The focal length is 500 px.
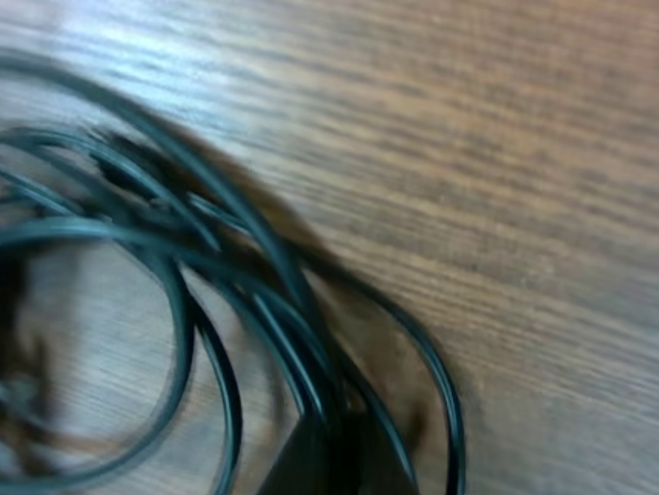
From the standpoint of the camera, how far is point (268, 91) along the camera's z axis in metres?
0.10

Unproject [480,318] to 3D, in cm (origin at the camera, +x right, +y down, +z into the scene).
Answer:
(3.1, 1.5, 10.1)

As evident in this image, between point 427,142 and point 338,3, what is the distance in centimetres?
3.3

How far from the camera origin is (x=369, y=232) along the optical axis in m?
0.10

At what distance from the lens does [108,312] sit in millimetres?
115

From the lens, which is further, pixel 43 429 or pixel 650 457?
pixel 43 429

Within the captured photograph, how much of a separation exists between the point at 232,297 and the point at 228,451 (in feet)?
0.12

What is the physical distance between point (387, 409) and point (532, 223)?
1.91 inches

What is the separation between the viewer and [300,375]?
0.10m

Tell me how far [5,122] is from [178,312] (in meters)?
0.06

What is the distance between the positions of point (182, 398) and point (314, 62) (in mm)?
79

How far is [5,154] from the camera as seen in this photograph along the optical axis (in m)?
0.11

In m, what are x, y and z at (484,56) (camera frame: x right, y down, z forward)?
(0.030, -0.037, 0.096)

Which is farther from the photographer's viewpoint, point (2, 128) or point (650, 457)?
point (2, 128)

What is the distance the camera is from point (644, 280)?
0.09 meters

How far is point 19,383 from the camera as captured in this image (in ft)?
0.39

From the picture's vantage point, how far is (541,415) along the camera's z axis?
0.10 metres

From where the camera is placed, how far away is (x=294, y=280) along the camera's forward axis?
4.00 inches

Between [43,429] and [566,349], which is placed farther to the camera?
[43,429]

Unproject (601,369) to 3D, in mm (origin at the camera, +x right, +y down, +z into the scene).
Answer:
(54, 24, 97)

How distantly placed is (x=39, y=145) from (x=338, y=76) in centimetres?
6.8
